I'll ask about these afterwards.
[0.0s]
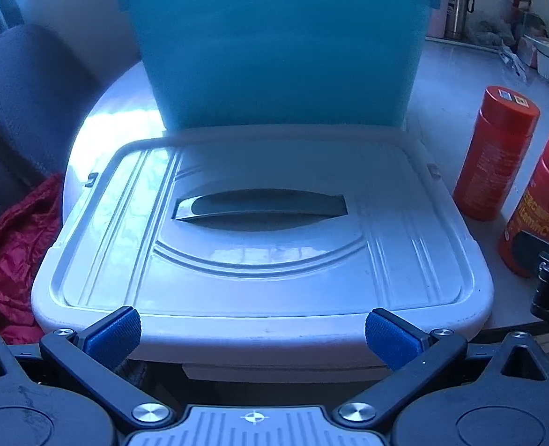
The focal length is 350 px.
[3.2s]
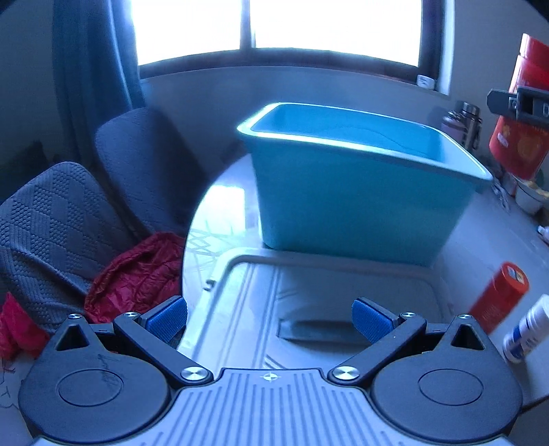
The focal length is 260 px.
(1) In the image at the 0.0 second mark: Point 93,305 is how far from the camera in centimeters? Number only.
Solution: 20.0
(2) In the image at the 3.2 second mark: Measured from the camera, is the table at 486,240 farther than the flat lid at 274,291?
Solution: yes
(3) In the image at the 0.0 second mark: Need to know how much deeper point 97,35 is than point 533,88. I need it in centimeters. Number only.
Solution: 28.4
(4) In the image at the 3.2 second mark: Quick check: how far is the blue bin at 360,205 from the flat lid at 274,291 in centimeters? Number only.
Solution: 14.4
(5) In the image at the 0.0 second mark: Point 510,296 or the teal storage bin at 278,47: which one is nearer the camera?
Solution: point 510,296
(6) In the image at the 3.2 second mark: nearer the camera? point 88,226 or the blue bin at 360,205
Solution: blue bin at 360,205
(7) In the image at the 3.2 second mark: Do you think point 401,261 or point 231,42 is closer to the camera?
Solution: point 401,261
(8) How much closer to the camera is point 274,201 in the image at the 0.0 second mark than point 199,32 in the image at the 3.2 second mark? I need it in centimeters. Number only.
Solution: 50.7
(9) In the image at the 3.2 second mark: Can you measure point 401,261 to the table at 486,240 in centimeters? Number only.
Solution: 27.8
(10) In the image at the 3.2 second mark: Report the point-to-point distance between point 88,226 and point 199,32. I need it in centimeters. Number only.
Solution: 85.6
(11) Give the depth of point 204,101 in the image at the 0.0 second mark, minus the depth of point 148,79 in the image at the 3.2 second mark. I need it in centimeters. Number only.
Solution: -46.9
